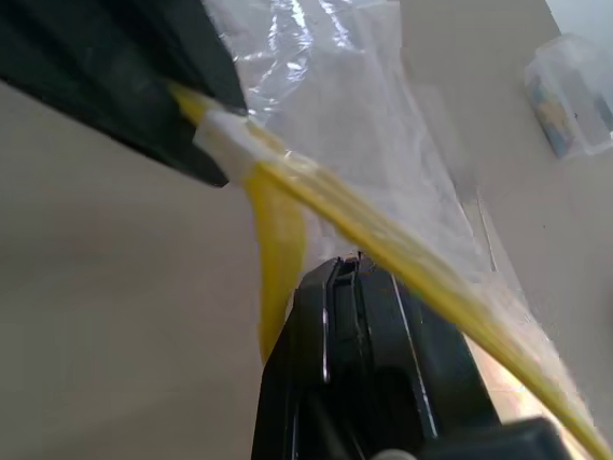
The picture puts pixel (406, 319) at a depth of 6.5cm.
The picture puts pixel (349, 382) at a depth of 6.1cm.
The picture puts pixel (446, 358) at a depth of 6.0cm.
